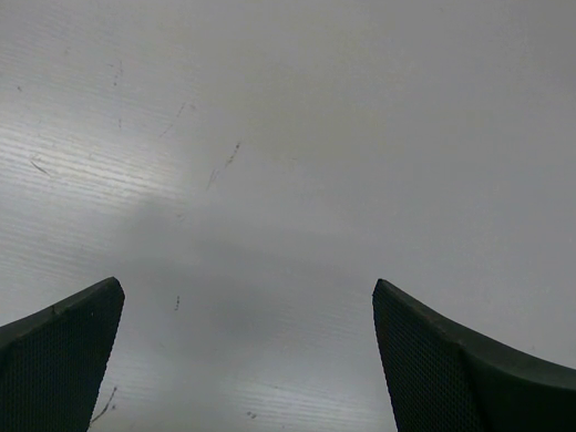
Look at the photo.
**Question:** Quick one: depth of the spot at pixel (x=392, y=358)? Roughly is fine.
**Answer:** 12cm

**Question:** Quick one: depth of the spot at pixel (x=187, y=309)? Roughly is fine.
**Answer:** 35cm

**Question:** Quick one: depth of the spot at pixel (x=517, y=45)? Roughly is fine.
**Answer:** 44cm

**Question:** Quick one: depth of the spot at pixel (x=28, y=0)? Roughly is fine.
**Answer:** 31cm

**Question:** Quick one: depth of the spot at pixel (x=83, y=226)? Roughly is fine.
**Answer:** 32cm

